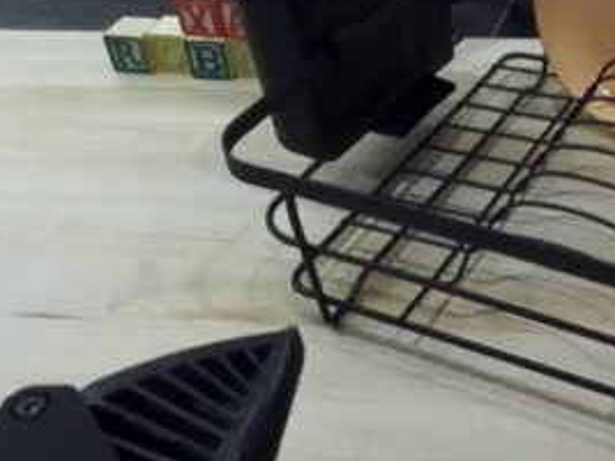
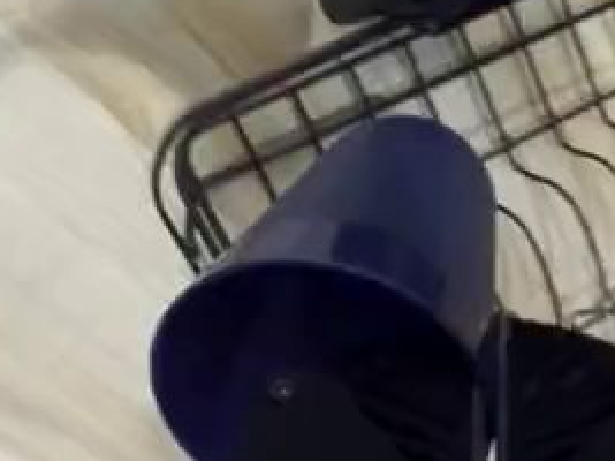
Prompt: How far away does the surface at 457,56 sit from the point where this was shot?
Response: 397 mm or so.

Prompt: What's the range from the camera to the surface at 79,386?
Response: The surface at 79,386 sits about 390 mm away.

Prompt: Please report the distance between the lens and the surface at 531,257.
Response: That's 431 mm.

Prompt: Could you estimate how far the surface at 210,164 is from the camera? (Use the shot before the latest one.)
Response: Maybe 543 mm.

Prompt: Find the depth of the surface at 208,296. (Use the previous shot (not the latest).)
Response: Close to 445 mm.

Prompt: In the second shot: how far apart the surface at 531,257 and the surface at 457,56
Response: My estimate is 112 mm.

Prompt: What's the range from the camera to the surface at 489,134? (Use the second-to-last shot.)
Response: Somewhere near 520 mm.

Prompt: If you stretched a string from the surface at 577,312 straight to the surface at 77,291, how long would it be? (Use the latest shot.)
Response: Around 250 mm.

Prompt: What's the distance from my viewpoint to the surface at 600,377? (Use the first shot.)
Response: The camera is 360 mm from the surface at 600,377.

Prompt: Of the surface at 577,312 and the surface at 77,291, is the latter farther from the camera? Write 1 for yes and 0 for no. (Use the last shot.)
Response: 0

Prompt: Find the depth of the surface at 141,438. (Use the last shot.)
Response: About 402 mm.

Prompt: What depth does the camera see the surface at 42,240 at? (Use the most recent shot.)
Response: About 375 mm.

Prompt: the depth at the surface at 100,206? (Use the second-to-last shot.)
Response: The surface at 100,206 sits about 523 mm away.

